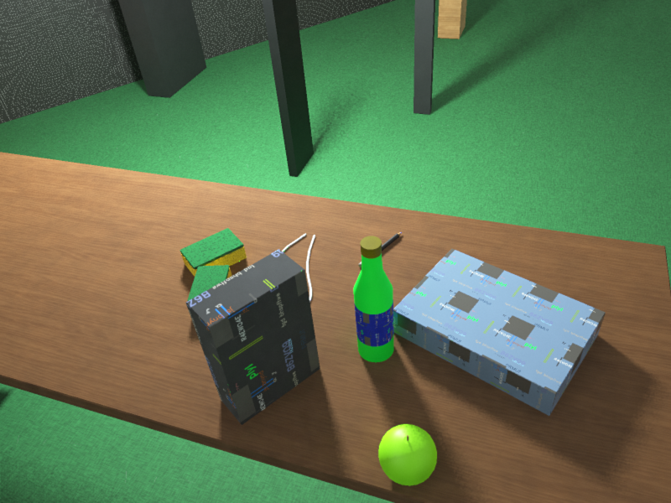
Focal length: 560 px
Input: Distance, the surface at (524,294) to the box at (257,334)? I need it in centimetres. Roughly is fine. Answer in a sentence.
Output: A straight line from the surface at (524,294) to the box at (257,334) would be 45 centimeters long.
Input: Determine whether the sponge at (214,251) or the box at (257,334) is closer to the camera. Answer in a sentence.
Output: From the camera's viewpoint, the closer of the sponge at (214,251) and the box at (257,334) is the box.
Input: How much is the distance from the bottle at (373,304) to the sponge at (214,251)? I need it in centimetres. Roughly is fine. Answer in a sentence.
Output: The bottle at (373,304) and the sponge at (214,251) sit about 42 centimeters from each other.
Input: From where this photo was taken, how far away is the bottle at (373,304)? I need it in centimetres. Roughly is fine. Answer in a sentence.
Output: The camera sees the bottle at (373,304) at a depth of 83 centimeters.
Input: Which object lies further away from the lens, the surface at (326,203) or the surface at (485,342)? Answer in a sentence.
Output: Measured from the camera, the farther of the surface at (326,203) and the surface at (485,342) is the surface at (326,203).
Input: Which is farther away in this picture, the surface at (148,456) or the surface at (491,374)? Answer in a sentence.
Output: For the surface at (148,456) versus the surface at (491,374), the deeper object is the surface at (148,456).
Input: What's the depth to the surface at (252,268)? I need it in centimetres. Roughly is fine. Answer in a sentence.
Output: In camera coordinates, the surface at (252,268) has a depth of 78 centimeters.
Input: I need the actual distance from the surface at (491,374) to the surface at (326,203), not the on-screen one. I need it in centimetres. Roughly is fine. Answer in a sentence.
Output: The distance of the surface at (491,374) from the surface at (326,203) is about 57 centimeters.
